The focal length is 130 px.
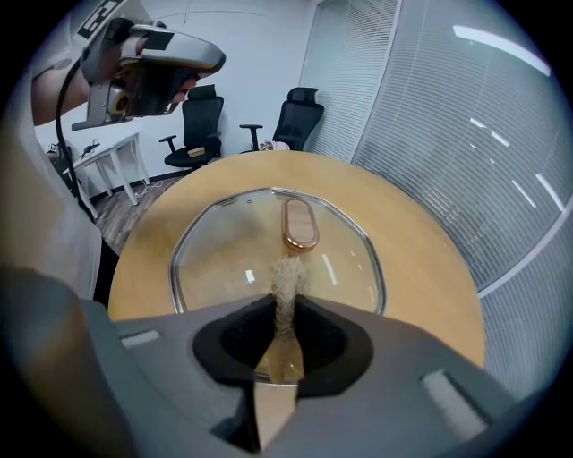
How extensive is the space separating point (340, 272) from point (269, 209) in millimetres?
163

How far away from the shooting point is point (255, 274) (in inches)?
6.48

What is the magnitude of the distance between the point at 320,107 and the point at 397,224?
3.969ft

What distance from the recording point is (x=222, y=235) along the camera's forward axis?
0.631 ft

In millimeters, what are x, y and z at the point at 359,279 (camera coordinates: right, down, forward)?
(108, 77, 185)

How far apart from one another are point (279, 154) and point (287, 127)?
3.396 ft

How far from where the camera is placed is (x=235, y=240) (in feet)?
0.631

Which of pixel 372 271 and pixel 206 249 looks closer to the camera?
pixel 206 249

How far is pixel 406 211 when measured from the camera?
0.406m

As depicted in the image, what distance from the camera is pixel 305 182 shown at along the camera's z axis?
368 mm

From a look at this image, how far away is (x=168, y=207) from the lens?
0.209 metres

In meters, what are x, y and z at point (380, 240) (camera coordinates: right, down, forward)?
(0.196, 0.025, 0.257)

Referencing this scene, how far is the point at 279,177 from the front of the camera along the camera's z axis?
1.169 feet

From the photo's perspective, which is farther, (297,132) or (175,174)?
(175,174)

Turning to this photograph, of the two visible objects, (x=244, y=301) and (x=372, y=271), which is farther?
(x=372, y=271)

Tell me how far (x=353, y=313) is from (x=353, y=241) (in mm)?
188

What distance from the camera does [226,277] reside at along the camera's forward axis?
15.3 cm

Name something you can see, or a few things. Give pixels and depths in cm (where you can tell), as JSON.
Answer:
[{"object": "handle", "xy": [300, 224], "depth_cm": 13.5}, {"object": "tan fuzzy scrubber", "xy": [287, 278], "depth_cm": 10.4}, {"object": "lid", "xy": [224, 259], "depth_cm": 16.8}, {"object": "white desk", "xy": [106, 152]}]
